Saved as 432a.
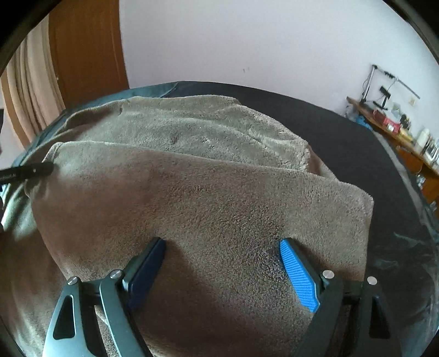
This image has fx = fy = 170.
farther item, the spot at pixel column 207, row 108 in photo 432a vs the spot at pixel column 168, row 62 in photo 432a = spot at pixel column 168, row 62 in photo 432a
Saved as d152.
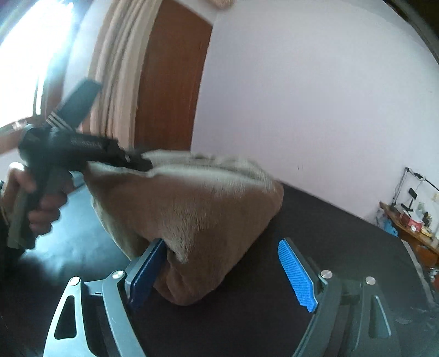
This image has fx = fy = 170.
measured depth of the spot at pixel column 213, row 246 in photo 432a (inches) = 4.1
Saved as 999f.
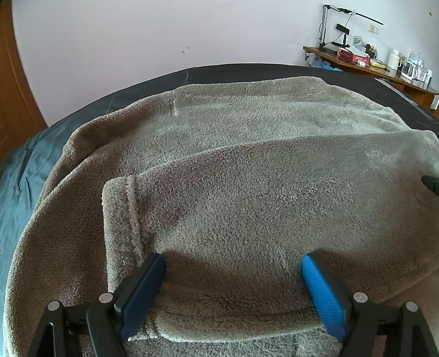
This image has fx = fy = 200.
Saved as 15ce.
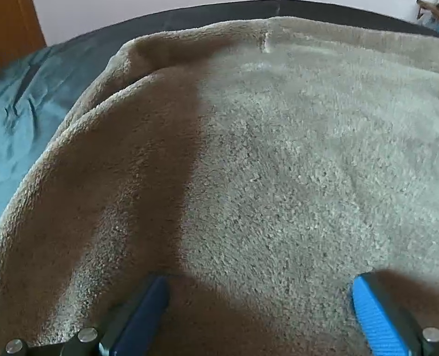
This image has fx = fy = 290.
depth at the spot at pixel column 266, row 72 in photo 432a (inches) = 41.7
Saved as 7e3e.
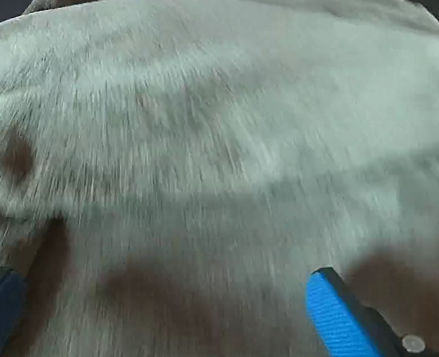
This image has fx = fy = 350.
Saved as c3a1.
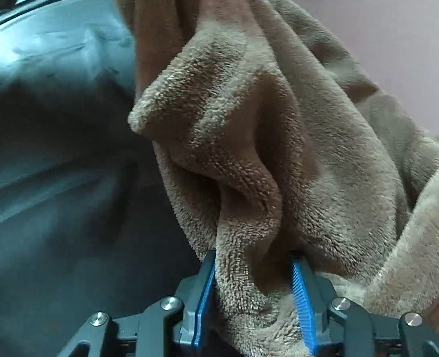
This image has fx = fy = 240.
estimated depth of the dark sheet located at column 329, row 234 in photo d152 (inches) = 14.9
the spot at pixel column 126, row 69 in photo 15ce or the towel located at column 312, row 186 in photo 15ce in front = towel located at column 312, row 186 in photo 15ce
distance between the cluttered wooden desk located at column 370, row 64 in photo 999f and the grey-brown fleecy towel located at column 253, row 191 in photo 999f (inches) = 73.3
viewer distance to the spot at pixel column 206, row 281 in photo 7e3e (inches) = 4.9
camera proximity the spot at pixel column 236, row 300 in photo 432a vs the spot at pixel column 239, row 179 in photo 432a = spot at pixel column 236, row 300 in photo 432a
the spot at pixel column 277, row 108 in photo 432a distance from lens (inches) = 11.8
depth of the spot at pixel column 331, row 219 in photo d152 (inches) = 17.1
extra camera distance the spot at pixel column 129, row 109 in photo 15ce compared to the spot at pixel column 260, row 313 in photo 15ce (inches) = 2.3
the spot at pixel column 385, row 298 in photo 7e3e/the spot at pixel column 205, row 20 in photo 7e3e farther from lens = spot at pixel column 205, row 20 in photo 7e3e
